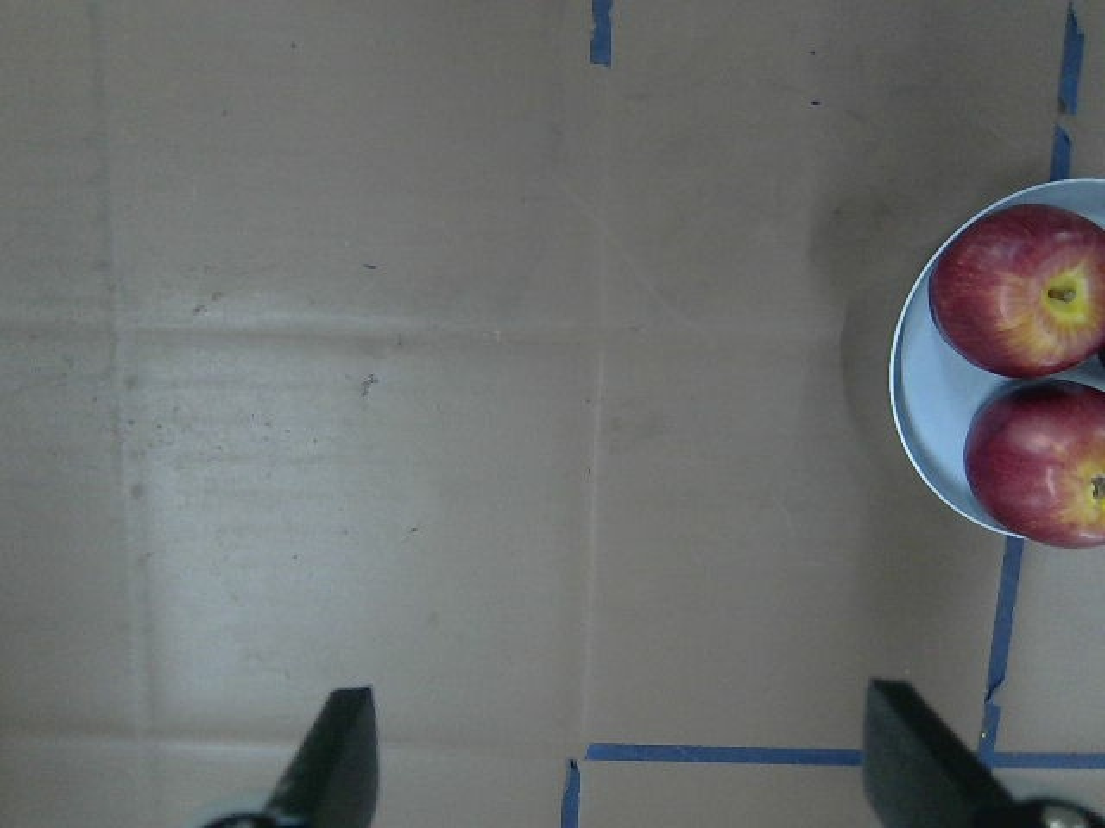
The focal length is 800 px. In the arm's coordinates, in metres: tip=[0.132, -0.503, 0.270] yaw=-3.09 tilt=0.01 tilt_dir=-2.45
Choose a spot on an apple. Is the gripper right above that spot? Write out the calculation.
Apple: pixel (1019, 283)
Going straight down, the gripper lands at: (577, 476)
Gap right in the image ≈ 0.190 m
Gap up in the image ≈ 0.093 m
Image right, in the arm's axes = (cos(yaw), sin(yaw)) = (cos(-3.09), sin(-3.09)) = (-0.999, -0.052)
Image up, in the arm's axes = (-sin(yaw), cos(yaw)) = (0.052, -0.999)
Move = gap right · image right + gap up · image up = 0.190 · (-0.999, -0.052) + 0.093 · (0.052, -0.999) = (-0.185, -0.103) m
New position = tip + move = (0.132, -0.503) + (-0.185, -0.103) = (-0.053, -0.606) m
Length of the move = √((-0.185)² + (-0.103)²) = 0.212 m
Lined up (within 0.02 m)? 0.212 ≥ 0.02, so no
